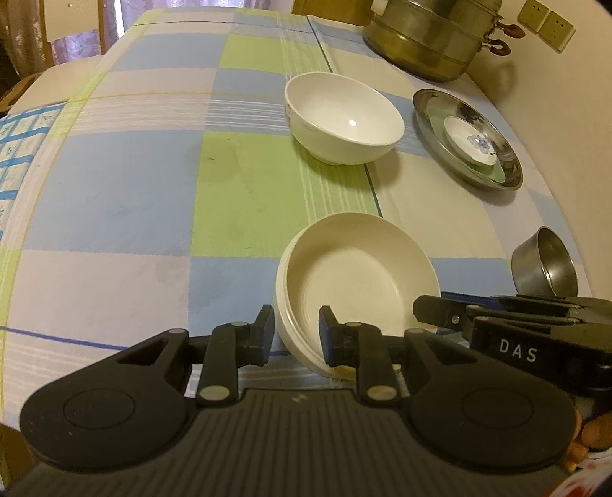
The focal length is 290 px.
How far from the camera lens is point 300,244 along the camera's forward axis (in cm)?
18.8

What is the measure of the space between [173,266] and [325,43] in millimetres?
504

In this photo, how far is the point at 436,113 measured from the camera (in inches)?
15.70

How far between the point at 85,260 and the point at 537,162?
0.783m

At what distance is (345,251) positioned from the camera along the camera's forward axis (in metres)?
0.220

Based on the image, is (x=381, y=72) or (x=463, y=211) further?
(x=381, y=72)

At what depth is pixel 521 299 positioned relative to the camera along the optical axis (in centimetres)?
15.0

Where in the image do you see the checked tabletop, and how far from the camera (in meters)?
(134, 183), 0.230 meters

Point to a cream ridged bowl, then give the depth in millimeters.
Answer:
(359, 283), 215 millimeters

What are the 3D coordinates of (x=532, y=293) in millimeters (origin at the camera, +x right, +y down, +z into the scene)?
(272, 60, 245)

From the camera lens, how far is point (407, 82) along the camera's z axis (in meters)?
0.452

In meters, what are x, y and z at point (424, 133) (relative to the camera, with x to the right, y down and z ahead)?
(0.168, -0.144, 0.334)

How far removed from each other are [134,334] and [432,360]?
190 millimetres

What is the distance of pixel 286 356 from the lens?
0.192m

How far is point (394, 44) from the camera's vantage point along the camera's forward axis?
0.437m

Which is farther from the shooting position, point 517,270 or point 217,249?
point 517,270

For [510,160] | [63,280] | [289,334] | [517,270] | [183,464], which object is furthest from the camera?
[510,160]

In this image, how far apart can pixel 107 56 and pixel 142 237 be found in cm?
39.1

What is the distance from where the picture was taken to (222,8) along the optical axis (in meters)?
0.490
